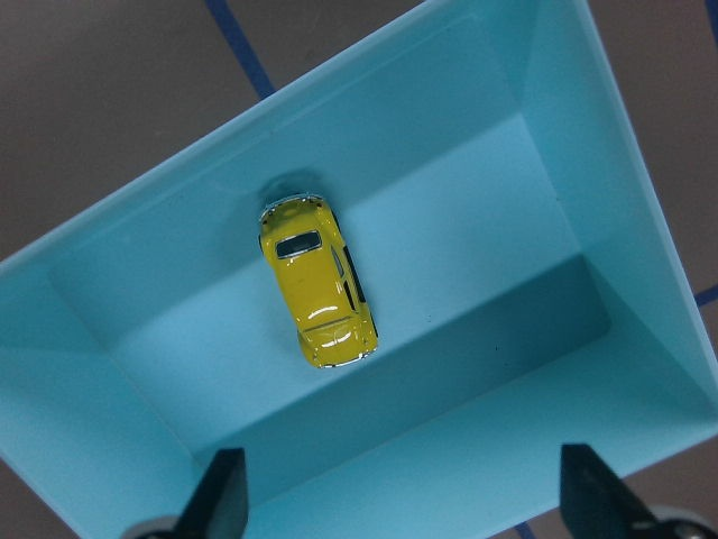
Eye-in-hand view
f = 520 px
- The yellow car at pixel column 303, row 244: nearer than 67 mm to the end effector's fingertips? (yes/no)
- no
